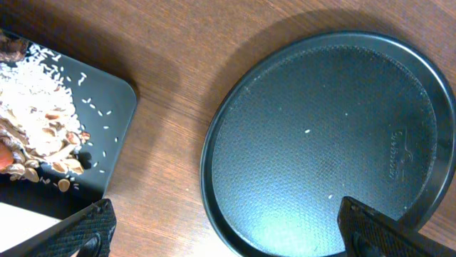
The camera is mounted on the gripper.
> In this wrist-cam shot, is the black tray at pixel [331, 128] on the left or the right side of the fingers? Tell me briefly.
Compared with the jaws, the black tray at pixel [331, 128] is off to the right.
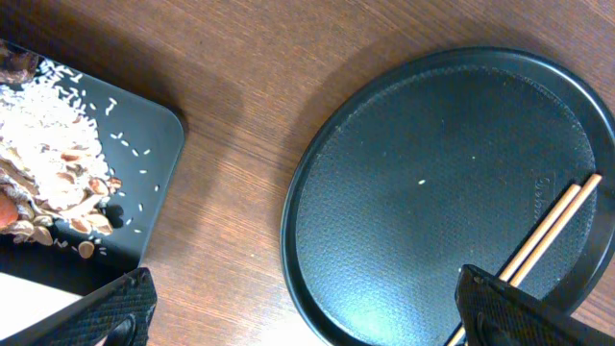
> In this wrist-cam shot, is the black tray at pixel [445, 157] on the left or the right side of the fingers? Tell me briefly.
Compared with the jaws, the black tray at pixel [445, 157] is off to the right.
